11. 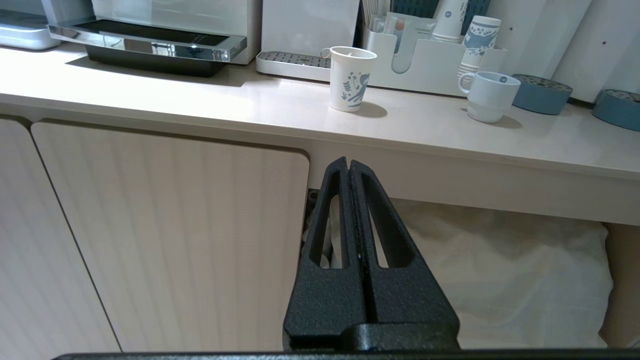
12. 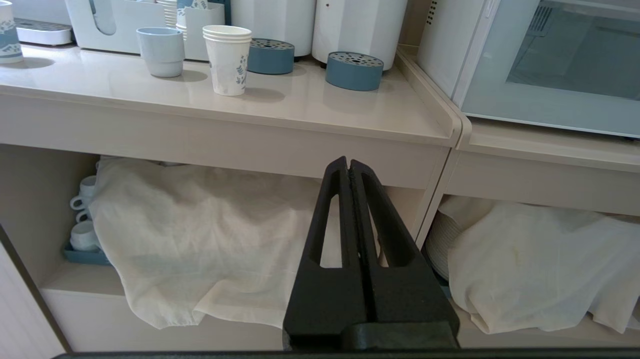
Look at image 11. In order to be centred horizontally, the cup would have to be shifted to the left.
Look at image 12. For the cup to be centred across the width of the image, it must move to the right.
